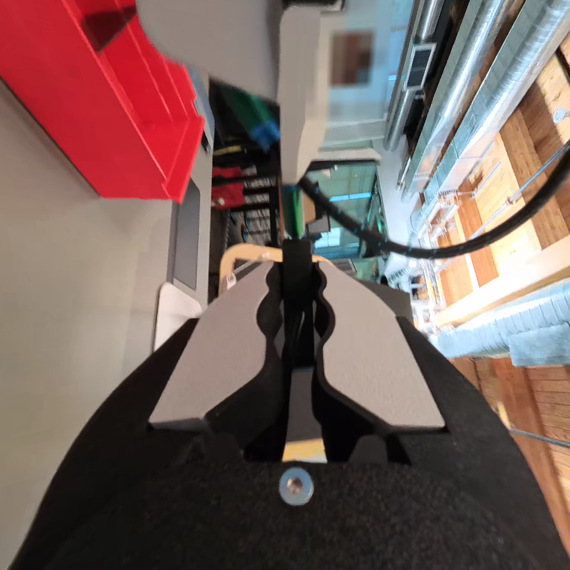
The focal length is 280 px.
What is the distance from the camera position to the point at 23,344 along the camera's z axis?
0.880ft

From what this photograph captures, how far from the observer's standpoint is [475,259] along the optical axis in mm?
3999

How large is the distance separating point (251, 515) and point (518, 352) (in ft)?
9.974

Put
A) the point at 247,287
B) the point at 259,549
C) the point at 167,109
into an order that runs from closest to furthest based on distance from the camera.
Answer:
the point at 259,549
the point at 247,287
the point at 167,109

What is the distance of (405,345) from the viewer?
0.082 metres

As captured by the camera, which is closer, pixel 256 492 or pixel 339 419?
pixel 256 492

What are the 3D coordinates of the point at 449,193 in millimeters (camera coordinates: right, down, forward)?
(2494, -1380, 4190)

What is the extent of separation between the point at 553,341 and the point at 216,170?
2834 mm

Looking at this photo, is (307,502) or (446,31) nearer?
(307,502)

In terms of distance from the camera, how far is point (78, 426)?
314mm

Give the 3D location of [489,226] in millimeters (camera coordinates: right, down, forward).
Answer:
(2866, -811, 3843)

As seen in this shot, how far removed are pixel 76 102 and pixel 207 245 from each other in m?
0.450

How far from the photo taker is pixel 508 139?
3.150 meters

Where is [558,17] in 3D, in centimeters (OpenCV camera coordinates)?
(208.8, -203.4, 209.1)

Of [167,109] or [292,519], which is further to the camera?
[167,109]

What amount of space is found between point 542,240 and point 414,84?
351.8 cm

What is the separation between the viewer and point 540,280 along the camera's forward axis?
239.8cm

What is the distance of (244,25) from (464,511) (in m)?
0.127

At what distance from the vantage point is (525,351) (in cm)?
221.5

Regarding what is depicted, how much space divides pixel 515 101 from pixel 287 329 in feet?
12.925

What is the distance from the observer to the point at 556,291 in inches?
76.05

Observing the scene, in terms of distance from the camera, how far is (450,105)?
3546 mm

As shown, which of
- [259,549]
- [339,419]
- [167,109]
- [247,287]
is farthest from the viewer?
[167,109]
